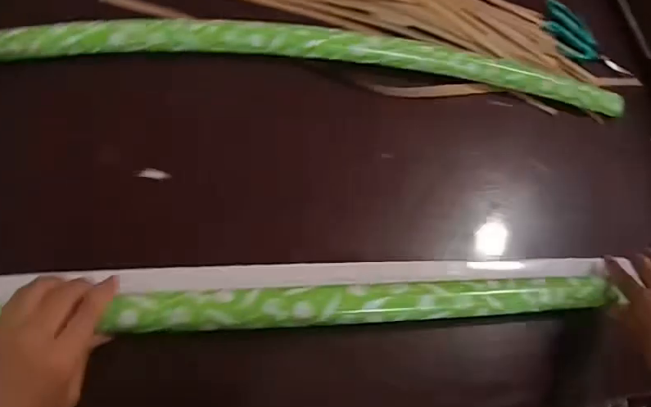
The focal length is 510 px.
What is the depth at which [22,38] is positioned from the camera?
0.38 m

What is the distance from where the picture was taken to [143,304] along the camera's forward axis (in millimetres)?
313

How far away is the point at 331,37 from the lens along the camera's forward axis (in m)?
0.45

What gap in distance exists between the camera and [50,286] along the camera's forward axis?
289mm

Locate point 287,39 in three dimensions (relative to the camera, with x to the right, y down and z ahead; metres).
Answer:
(-0.029, -0.148, 0.437)

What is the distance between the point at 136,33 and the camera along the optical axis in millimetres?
403

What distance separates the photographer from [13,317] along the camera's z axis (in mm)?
269

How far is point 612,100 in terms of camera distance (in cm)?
54.4

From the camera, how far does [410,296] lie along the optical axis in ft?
1.20

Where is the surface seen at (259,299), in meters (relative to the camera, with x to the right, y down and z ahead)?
(-0.045, 0.065, 0.337)

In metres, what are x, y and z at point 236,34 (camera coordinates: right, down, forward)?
(-0.072, -0.151, 0.421)

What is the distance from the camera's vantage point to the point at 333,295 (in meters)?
0.35
